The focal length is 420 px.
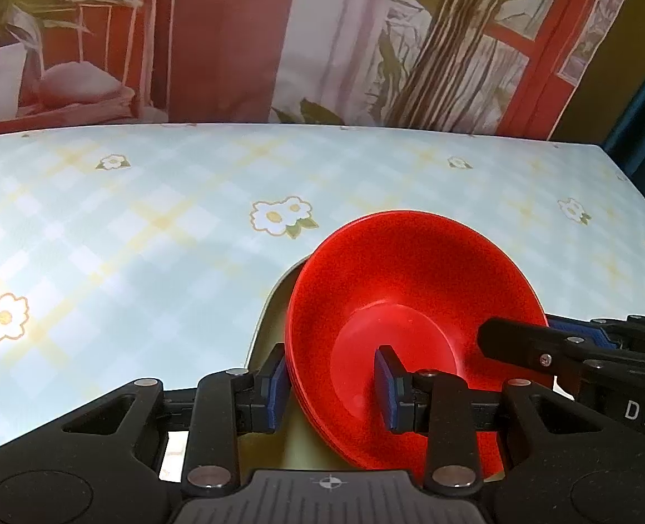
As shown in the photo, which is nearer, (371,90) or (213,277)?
(213,277)

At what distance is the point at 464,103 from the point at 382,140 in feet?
0.47

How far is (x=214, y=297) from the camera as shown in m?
0.23

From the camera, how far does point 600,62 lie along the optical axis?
40.9 cm

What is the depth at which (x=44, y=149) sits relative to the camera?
0.889 ft

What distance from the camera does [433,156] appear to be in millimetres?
364

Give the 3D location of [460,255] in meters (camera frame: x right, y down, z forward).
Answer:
(0.063, -0.003, 0.186)

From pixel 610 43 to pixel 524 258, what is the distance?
362mm

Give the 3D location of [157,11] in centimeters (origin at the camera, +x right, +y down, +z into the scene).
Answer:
(-14.4, -21.3, 29.4)

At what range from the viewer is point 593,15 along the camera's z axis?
345 millimetres

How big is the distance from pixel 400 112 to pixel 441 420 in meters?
0.41

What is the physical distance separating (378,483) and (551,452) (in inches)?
1.23

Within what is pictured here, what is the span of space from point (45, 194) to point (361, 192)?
229mm

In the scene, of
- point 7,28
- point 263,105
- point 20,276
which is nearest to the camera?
point 20,276

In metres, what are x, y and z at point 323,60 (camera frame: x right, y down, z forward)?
(0.000, -0.192, 0.372)

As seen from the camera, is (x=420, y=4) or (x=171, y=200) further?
(x=420, y=4)

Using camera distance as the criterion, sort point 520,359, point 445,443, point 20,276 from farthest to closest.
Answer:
point 20,276, point 520,359, point 445,443

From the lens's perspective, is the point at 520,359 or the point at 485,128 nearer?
the point at 520,359

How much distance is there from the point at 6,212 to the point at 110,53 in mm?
180

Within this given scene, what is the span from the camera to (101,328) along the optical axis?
19.8 cm

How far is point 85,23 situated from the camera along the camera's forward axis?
0.915 feet

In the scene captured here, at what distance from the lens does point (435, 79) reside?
16.01 inches

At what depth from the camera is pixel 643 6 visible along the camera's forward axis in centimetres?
34.5
